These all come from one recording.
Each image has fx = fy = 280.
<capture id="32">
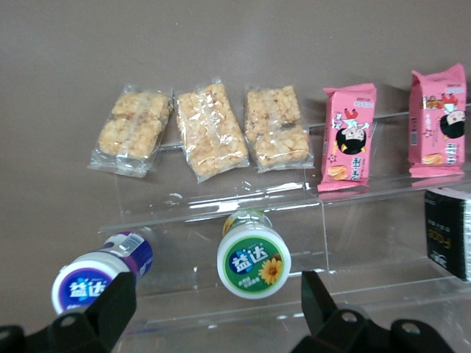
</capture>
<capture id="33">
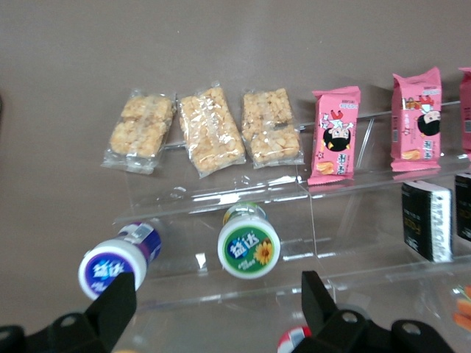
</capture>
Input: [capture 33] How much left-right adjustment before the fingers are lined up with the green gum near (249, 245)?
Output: 1.9 centimetres to the right
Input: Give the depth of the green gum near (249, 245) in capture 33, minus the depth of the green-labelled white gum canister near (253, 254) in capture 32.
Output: 3.9 centimetres
